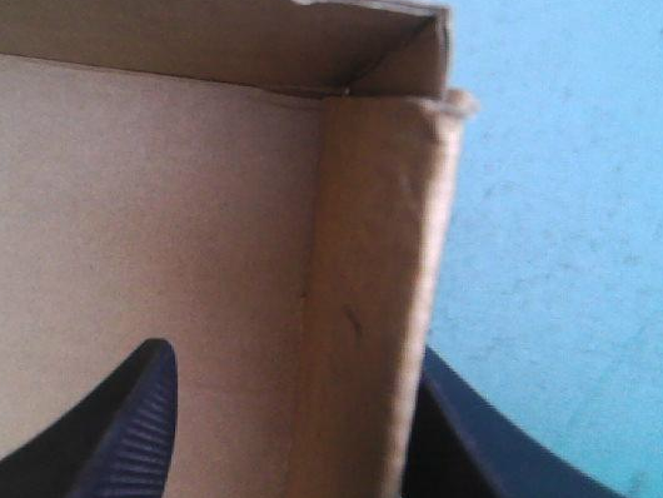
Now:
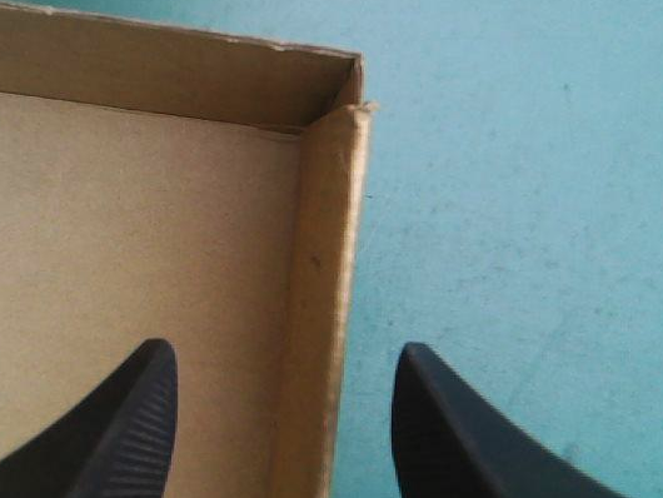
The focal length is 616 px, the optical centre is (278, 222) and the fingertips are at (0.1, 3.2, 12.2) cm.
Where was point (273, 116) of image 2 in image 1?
[286, 78]
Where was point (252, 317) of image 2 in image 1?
[259, 330]
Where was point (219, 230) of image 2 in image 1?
[216, 224]
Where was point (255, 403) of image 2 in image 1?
[263, 417]
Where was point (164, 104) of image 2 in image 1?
[137, 60]
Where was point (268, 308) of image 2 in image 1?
[279, 319]
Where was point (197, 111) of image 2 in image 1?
[181, 70]
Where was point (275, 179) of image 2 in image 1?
[289, 158]
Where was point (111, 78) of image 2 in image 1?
[65, 28]
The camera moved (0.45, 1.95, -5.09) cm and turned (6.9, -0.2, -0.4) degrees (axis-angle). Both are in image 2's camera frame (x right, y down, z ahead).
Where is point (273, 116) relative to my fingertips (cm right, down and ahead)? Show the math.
In image 1: (286, 78)
Lens distortion: small
With the camera's turn undone = (286, 78) rotated by (-6.9, 0.2, 0.4) degrees = (289, 155)
Parallax in y = 155 - 116 = 39 px
Pixels from centre = 155 - 222 = -67 px
Depth = (focal length · move down - pixels from centre · move ahead) / parallax = (616 · 1.95 - (-67) · (-5.09)) / 39 = (1201.2 - 341.03) / 39 = 860.17 / 39 = 22.1 cm
Right of the camera = (x - centre x) · depth / focal length = (273 - 278) · 22.1 / 616 = -0.2 cm
Down from the camera = (y - centre y) · depth / focal length = (116 - 222) · 22.1 / 616 = -3.8 cm
From the fingertips = (right, down, depth) - fingertips = (-0.2, -3.8, 22.1) - (0.1, 3.2, 12.2) = (-0.3, -7.0, 9.9) cm
Is that point where the fingertips would close? no
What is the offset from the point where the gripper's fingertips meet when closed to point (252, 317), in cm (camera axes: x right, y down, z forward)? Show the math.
In image 1: (259, 330)
Lens distortion: small
With the camera's turn undone = (259, 330) rotated by (-6.9, 0.2, 0.4) degrees = (260, 408)
Parallax in y = 408 - 317 = 91 px
Pixels from centre = 408 - 222 = 186 px
Depth = (focal length · move down - pixels from centre · move ahead) / parallax = (616 · 1.95 - 186 · (-5.09)) / 91 = (1201.2 - (-946.74)) / 91 = 2147.94 / 91 = 23.6 cm
Right of the camera = (x - centre x) · depth / focal length = (252 - 278) · 23.6 / 616 = -1.0 cm
Down from the camera = (y - centre y) · depth / focal length = (317 - 222) · 23.6 / 616 = 3.6 cm
From the fingertips = (right, down, depth) - fingertips = (-1.0, 3.6, 23.6) - (0.1, 3.2, 12.2) = (-1.1, 0.4, 11.4) cm
Is that point where the fingertips would close? no
